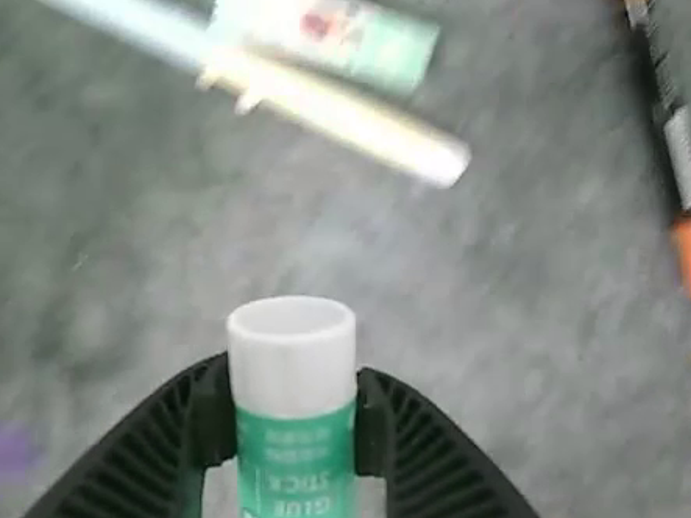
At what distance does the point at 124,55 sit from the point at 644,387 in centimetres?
20.0

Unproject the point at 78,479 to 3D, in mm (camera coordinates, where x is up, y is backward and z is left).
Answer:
(-30, -94, 36)

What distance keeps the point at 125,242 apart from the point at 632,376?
17.3 centimetres

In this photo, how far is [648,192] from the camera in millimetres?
224

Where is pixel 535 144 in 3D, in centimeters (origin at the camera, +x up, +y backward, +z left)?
(3.6, -22.1, -5.9)

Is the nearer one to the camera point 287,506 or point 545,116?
point 287,506

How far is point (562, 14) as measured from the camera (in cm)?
21.3

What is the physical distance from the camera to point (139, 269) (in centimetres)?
22.7

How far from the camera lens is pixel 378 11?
0.212 m

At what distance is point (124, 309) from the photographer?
0.230m

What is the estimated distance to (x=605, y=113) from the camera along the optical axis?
21.9cm

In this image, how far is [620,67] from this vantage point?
0.709 ft

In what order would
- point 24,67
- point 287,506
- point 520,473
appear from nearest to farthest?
point 287,506 < point 24,67 < point 520,473

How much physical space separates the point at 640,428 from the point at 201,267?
0.519ft

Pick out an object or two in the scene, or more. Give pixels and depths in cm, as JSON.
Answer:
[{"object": "green box", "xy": [325, 33], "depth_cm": 19.7}, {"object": "pen", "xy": [231, 60], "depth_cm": 20.3}, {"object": "orange marker", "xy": [651, 100], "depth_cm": 21.4}]

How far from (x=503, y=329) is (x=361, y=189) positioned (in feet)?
0.219

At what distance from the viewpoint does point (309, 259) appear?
227mm

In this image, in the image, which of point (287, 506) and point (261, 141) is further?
point (261, 141)
